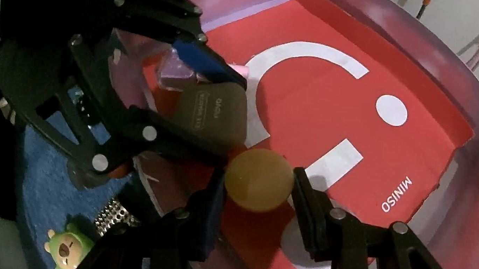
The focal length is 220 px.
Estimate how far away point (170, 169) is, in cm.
13.4
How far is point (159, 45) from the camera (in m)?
0.200
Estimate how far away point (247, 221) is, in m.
0.125
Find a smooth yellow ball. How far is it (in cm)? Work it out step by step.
Location: (258, 176)
Edge pixels: (259, 149), (259, 212)
Size in the image = 212 - 149 = 63 px
Physical size: about 3.4 cm
Depth = focal length * physical size / size in the image = 220 * 3.4 / 63 = 11.9 cm
